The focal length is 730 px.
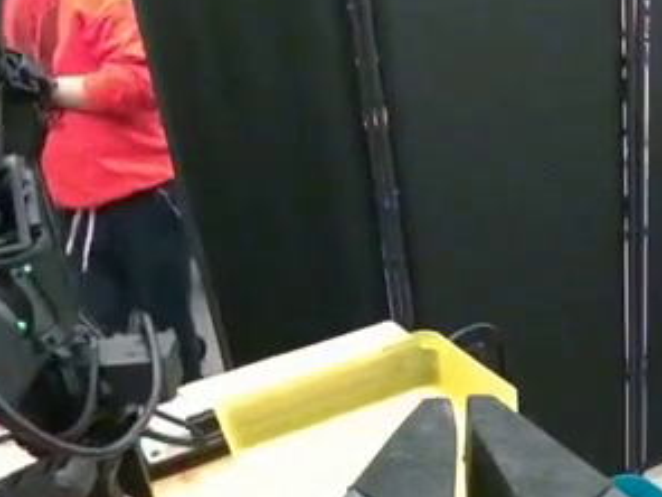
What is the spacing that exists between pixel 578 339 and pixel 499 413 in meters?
1.641

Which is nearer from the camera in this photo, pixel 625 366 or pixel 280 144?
pixel 280 144

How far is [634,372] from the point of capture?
1689mm

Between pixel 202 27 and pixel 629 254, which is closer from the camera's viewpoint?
pixel 202 27

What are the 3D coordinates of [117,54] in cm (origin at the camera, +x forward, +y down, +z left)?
(168.3, -42.8, 47.1)

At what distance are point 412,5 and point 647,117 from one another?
1.847ft

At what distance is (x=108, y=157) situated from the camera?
69.42 inches

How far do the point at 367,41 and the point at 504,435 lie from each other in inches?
52.27

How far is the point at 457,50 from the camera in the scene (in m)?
1.380

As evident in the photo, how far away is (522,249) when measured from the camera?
1.529 meters

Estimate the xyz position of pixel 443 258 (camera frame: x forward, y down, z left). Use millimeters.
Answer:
(1499, 22, -238)

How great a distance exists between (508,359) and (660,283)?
40.9 cm

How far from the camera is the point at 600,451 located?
5.723 ft

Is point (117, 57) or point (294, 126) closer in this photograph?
point (294, 126)

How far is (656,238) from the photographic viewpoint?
1.601m

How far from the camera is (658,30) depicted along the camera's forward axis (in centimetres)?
145.6

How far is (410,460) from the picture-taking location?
0.079m
